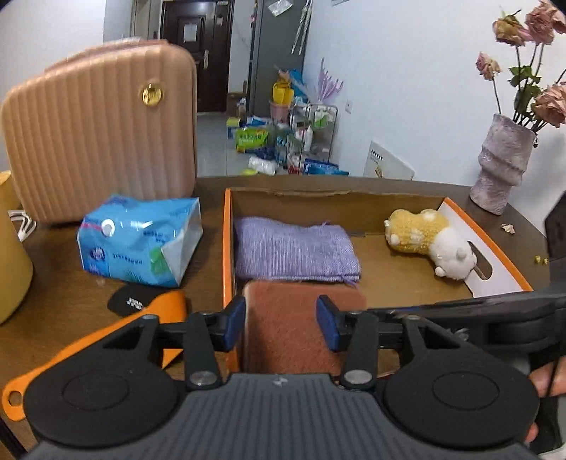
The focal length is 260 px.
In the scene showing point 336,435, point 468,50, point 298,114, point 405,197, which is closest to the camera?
point 336,435

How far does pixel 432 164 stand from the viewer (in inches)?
37.97

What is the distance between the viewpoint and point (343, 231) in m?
0.321

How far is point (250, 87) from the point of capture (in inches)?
98.03

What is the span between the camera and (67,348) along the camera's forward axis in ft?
0.561

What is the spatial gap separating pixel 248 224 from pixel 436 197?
10.99 inches

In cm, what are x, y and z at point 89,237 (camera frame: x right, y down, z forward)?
(-20.4, 0.1, 22.7)

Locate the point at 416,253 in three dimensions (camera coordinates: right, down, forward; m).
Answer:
(0.189, 0.024, 0.338)

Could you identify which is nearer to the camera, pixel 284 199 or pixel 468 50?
pixel 284 199

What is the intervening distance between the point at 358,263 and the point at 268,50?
272.5 cm

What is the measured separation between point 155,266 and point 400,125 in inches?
50.55

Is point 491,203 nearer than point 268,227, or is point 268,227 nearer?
point 268,227

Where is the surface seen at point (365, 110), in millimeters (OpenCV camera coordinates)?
(509, -764, 1426)

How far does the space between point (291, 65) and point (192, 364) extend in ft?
9.608

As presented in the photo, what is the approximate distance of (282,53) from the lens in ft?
7.385

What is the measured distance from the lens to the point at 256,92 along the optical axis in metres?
2.489

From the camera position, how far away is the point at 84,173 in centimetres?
26.9

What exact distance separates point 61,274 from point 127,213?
132mm

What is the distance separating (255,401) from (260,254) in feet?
0.692

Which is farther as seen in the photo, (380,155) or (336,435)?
(380,155)

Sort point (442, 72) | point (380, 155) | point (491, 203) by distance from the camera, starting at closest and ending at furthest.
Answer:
point (491, 203) < point (442, 72) < point (380, 155)

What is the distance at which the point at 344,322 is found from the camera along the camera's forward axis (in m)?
0.107

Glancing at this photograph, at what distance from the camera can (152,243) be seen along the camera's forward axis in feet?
0.780
